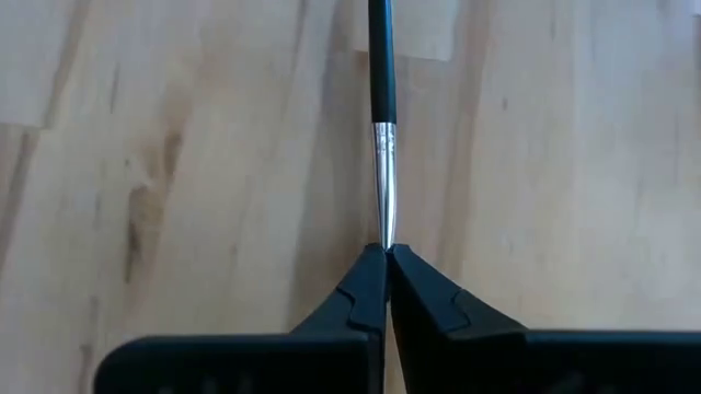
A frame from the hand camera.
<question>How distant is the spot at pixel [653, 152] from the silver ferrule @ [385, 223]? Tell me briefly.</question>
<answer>3.7 inches or so.</answer>
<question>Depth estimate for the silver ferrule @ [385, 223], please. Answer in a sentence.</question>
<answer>It's 4.2 inches away.</answer>
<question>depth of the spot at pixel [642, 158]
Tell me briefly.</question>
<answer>4.6 inches or so.</answer>
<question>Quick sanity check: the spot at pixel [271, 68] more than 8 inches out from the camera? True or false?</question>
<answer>false</answer>
